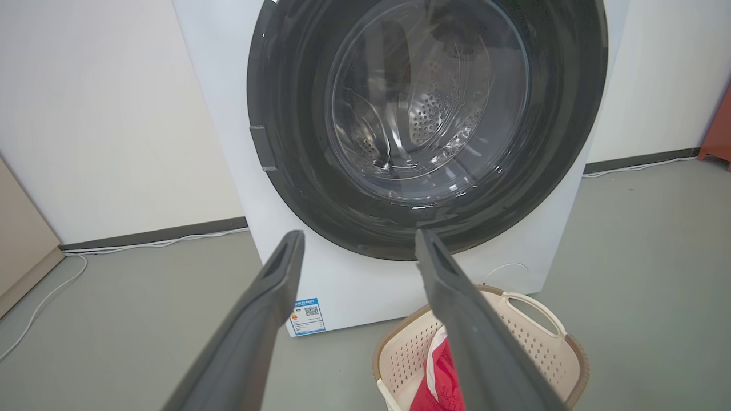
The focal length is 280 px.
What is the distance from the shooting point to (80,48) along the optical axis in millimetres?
719

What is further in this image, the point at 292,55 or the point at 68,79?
the point at 68,79

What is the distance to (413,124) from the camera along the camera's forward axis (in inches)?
18.32

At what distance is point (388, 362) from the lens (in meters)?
0.466

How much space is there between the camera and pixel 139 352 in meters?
0.651

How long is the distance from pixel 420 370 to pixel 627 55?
1162 millimetres

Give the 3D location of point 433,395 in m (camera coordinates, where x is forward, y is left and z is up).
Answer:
(0.450, -0.115, -0.326)

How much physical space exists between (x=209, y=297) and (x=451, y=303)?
883mm

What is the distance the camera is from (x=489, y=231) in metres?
0.492

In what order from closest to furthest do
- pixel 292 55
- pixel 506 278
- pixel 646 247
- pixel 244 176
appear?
pixel 292 55 → pixel 244 176 → pixel 506 278 → pixel 646 247

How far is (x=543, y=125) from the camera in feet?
1.365

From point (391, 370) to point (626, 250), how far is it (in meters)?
0.762

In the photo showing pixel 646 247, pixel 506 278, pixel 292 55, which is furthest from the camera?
pixel 646 247

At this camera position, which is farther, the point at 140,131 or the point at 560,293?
the point at 140,131

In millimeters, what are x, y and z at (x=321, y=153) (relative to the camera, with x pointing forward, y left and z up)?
(418, 63, 65)

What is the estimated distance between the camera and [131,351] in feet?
2.143

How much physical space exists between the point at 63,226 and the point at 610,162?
2.113m

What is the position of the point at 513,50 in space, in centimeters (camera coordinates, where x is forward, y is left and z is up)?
(38.3, -20.8, 20.4)

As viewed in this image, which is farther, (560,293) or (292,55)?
(560,293)

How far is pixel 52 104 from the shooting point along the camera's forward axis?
77.1 centimetres

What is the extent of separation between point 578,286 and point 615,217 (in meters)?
0.377

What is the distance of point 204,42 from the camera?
332mm

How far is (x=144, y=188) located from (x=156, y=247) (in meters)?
0.229
